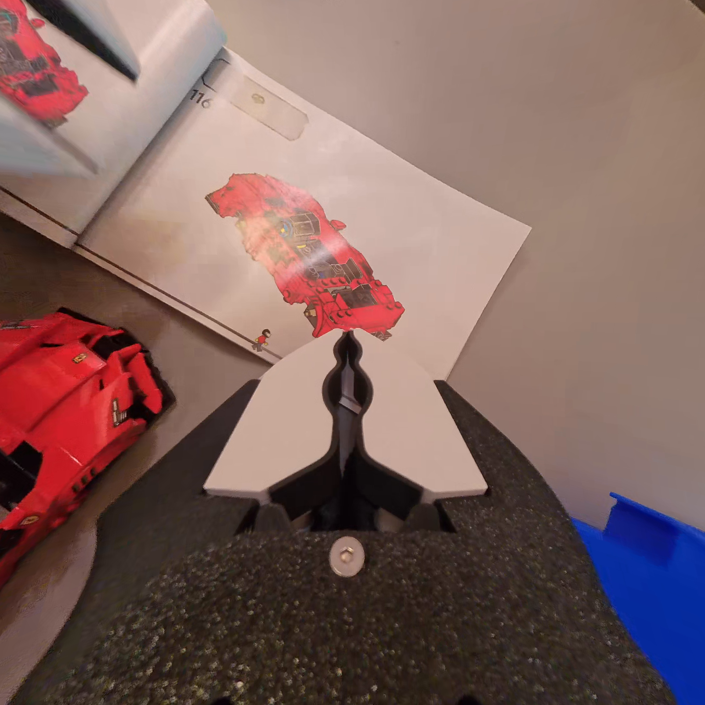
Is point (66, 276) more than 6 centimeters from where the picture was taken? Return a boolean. true
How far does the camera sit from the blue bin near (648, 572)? roughly 10 centimeters
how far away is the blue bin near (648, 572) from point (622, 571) roughly 1 centimeter
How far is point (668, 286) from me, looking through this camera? roughly 17 centimeters
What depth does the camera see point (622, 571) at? roughly 11 centimeters
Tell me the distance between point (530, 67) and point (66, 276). roughly 27 centimeters
